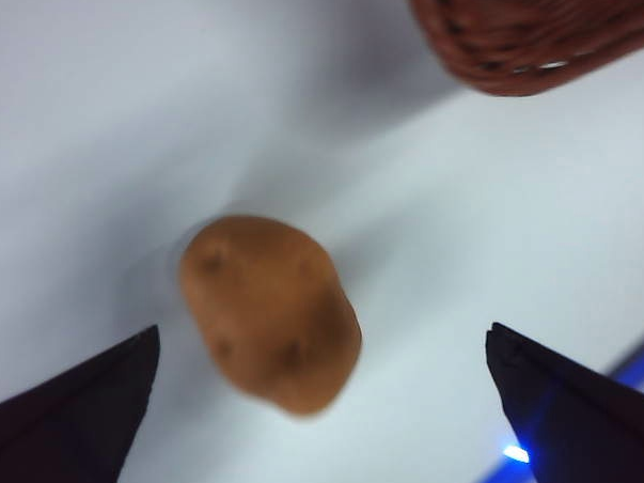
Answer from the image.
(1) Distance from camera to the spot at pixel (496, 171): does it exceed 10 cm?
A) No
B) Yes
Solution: B
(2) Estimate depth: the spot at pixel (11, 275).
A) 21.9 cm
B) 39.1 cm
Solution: A
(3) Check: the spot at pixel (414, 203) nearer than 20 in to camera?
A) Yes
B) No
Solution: A
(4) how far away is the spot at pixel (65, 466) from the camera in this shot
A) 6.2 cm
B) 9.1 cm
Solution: B
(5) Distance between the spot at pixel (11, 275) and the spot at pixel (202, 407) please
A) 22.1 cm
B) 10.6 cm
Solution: B
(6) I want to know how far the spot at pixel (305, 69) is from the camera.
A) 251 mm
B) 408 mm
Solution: A
